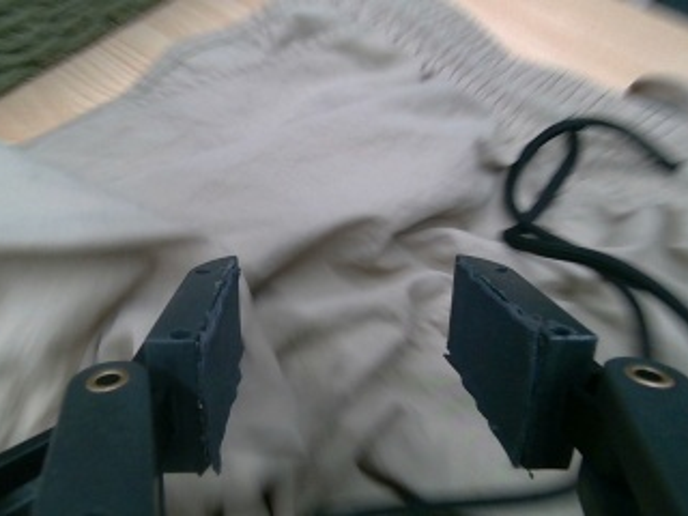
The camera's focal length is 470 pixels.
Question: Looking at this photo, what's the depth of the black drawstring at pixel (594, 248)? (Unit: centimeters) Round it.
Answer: I'd estimate 22 cm.

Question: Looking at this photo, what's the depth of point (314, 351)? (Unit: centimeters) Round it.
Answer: I'd estimate 18 cm.

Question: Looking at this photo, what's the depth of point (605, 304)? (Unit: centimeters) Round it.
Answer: I'd estimate 21 cm.

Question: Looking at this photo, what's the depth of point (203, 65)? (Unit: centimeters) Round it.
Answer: I'd estimate 26 cm.

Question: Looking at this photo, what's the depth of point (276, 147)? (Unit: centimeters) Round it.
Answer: I'd estimate 22 cm.

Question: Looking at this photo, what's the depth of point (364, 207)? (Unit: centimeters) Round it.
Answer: I'd estimate 20 cm.

